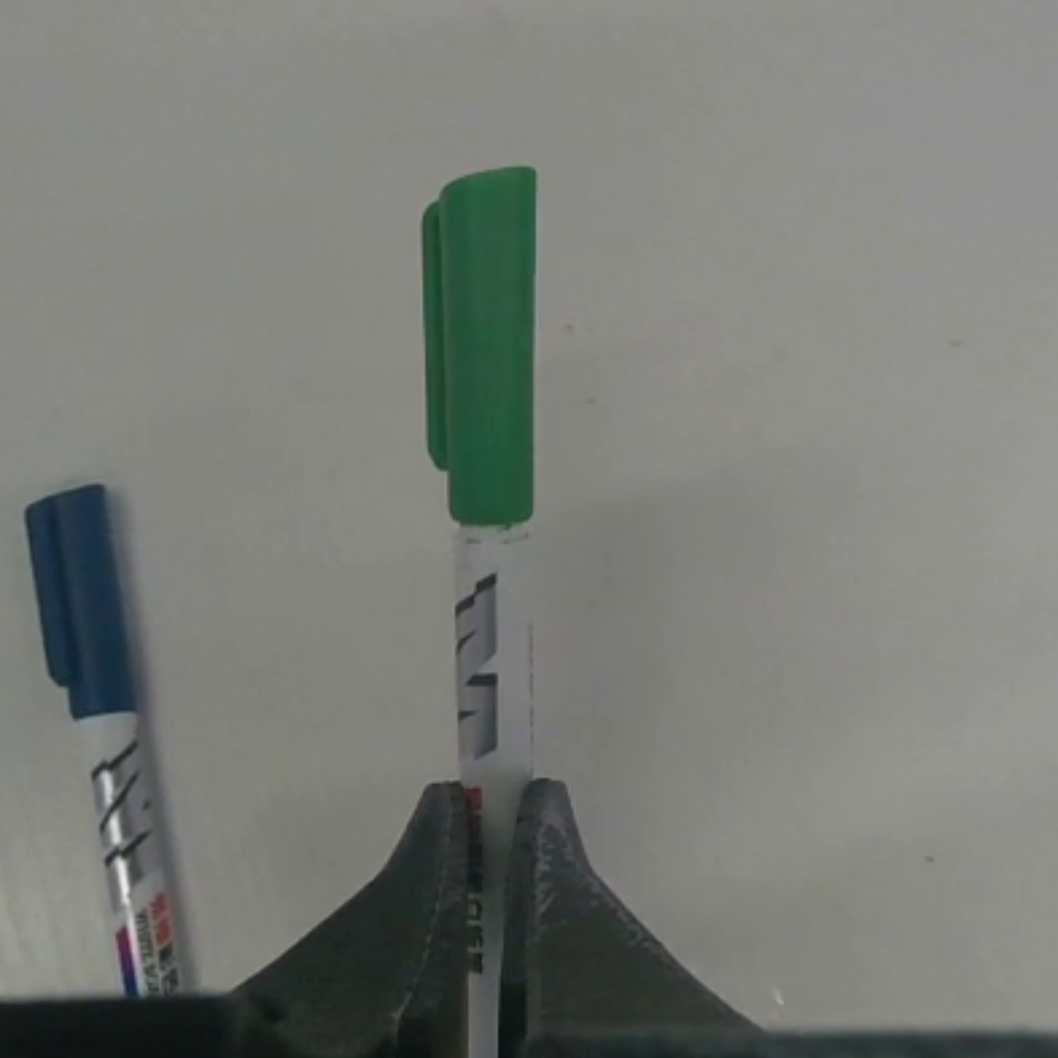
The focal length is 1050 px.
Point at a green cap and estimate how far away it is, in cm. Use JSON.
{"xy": [477, 230], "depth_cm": 12.2}
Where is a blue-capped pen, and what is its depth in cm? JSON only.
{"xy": [71, 539], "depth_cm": 17.9}
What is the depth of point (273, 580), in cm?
19.7
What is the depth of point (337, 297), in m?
0.209
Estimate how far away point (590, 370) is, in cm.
22.2
